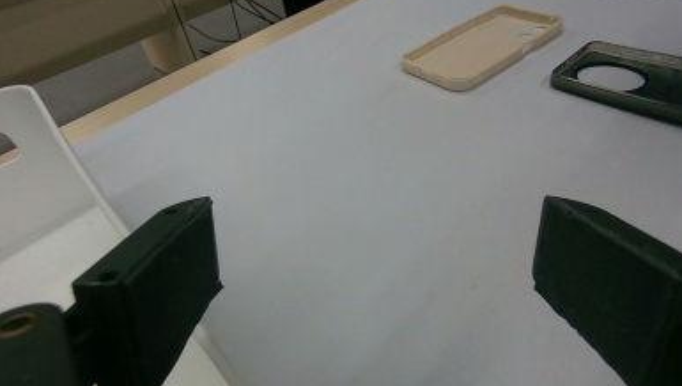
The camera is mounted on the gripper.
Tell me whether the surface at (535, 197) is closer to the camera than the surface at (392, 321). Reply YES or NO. NO
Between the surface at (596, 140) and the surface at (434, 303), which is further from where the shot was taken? the surface at (596, 140)
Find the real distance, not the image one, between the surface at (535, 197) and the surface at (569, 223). about 18.0 cm
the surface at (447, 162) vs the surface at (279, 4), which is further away the surface at (279, 4)
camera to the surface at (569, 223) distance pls about 8.4 cm
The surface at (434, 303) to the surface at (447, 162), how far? about 11.6 cm
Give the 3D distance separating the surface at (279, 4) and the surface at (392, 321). about 195.0 cm
